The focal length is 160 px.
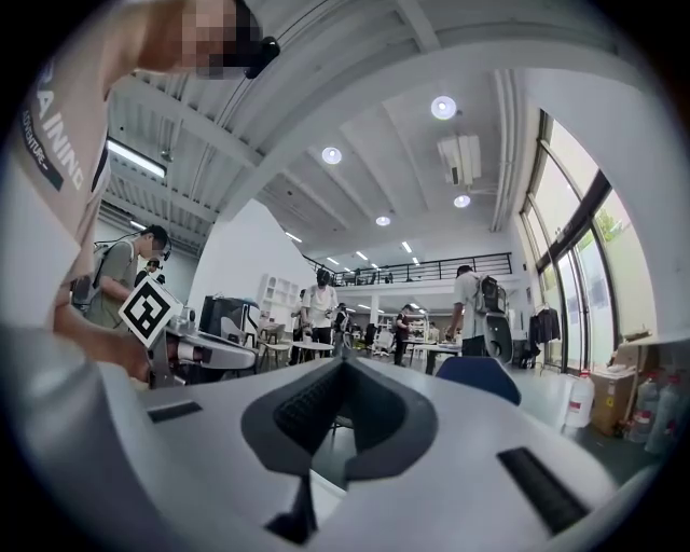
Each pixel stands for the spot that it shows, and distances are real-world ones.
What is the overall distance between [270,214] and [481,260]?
725.1 cm

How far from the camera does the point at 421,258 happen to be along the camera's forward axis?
806.7 centimetres

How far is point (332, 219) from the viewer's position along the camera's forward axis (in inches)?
308.32

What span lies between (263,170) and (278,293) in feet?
10.289

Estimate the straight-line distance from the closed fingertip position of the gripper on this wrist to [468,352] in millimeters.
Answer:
1759

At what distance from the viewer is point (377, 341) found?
6001mm

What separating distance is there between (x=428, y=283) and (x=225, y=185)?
21.099 ft

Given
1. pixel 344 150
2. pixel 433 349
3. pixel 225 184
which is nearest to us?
pixel 433 349

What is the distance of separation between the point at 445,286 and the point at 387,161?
4.851 m

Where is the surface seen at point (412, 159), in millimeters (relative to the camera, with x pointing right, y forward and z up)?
(2059, 4332, 3793)

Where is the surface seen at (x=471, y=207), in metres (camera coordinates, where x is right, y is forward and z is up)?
(4.850, 5.189, 2.743)

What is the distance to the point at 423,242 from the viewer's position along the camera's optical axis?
6817 mm

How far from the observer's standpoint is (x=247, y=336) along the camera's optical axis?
199.7cm

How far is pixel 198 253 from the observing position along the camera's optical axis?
4.012 m

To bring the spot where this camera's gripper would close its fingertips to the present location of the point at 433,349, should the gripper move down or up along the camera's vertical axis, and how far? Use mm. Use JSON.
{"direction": "down", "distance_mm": 799}

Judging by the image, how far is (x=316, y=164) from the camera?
5141mm

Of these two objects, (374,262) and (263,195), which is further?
(374,262)

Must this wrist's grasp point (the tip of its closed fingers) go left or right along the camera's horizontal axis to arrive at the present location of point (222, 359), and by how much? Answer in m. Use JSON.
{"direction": "left", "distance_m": 0.154}

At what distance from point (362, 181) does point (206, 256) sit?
5747 mm

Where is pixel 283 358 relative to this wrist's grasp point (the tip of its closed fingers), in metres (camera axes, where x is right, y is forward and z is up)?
(-1.425, 3.119, -1.736)

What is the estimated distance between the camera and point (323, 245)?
29.591 ft

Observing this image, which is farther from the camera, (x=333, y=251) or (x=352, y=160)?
(x=333, y=251)

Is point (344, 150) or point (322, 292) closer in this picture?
point (322, 292)

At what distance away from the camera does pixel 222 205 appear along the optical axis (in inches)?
94.88

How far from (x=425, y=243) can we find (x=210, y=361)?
7456 mm

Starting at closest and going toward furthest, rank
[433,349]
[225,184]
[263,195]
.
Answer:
[433,349] < [225,184] < [263,195]

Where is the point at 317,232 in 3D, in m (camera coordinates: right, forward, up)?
(-1.760, 9.092, 2.598)
